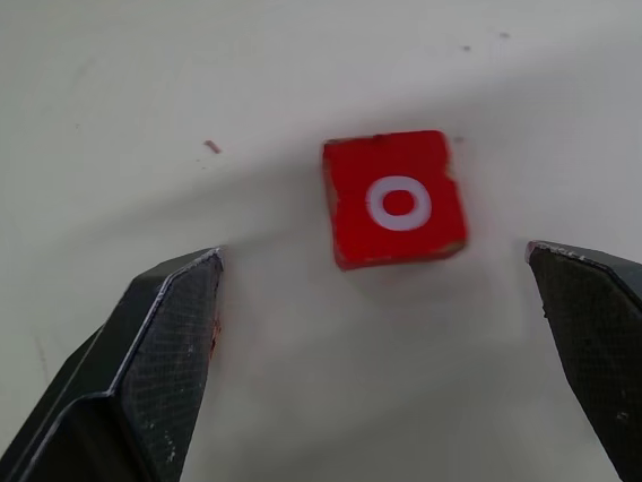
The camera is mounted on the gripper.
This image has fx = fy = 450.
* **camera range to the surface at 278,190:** 10.9 cm
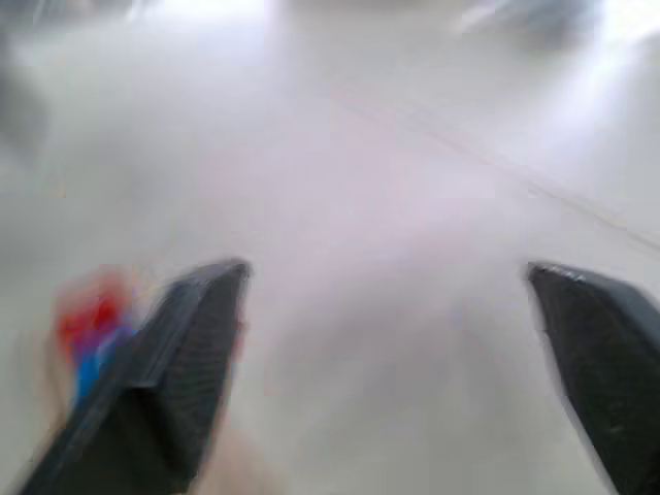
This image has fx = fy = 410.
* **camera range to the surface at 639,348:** 6.3 cm
